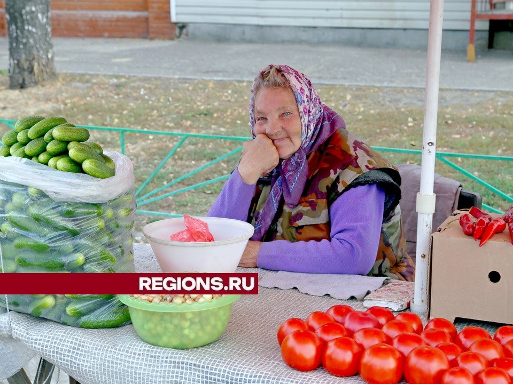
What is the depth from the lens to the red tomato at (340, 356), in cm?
148.3
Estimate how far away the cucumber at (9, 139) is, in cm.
186.1
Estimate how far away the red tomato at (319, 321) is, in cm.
163.8
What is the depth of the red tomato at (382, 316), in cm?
168.1
